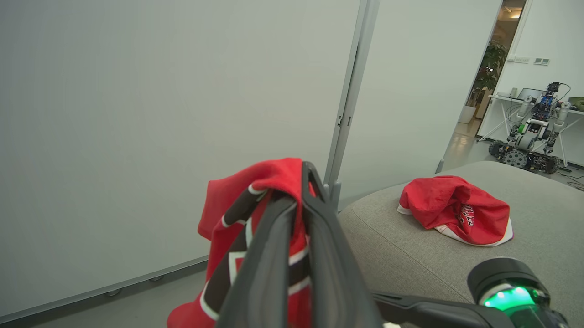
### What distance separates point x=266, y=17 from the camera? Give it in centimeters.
49.3 cm.

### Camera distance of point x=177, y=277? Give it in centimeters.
64.8 cm.

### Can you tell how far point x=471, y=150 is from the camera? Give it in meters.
3.040 m.

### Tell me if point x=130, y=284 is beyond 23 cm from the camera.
Yes.

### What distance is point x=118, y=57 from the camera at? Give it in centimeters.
37.5 cm.

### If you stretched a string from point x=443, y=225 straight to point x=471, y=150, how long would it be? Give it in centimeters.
337.3 cm.

